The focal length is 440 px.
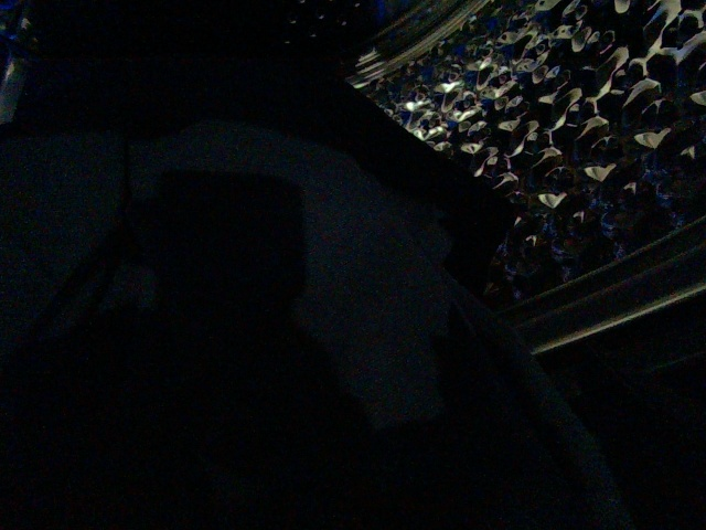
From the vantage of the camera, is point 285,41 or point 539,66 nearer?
point 539,66

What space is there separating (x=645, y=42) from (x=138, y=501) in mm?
336

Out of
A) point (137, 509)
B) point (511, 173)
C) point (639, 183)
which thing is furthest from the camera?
point (511, 173)

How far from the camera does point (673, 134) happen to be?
23.9cm

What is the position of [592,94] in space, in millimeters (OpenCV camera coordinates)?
(154, -114, 281)

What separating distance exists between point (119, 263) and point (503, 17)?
35.5 cm

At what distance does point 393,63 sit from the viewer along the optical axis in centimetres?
41.8

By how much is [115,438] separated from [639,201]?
0.27 meters

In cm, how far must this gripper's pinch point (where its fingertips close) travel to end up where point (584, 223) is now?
20.4

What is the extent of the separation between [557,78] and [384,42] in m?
0.18

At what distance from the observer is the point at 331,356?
129mm

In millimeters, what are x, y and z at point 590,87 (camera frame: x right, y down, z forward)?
(154, -119, 283)

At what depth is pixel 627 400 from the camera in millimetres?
82

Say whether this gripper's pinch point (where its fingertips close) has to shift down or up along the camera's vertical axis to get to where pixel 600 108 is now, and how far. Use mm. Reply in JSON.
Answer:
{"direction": "up", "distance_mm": 120}

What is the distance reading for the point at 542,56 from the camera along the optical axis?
0.32m

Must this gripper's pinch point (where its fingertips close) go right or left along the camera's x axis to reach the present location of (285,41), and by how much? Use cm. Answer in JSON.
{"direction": "left", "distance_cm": 7.3}

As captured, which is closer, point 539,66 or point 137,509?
point 137,509

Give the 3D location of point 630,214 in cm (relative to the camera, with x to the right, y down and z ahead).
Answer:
(15.2, -3.1, 23.9)

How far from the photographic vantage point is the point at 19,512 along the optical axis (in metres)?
0.06

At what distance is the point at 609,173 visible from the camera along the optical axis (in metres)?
0.26

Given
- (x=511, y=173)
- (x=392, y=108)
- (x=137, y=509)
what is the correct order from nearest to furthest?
(x=137, y=509), (x=511, y=173), (x=392, y=108)

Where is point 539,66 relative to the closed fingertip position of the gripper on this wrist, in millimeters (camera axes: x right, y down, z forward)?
(125, -166, 213)

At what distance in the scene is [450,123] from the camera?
1.161 ft

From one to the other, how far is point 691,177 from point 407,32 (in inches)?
11.06

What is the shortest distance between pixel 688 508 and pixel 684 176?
0.713ft

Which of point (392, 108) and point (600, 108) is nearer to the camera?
point (600, 108)

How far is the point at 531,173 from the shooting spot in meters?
0.29
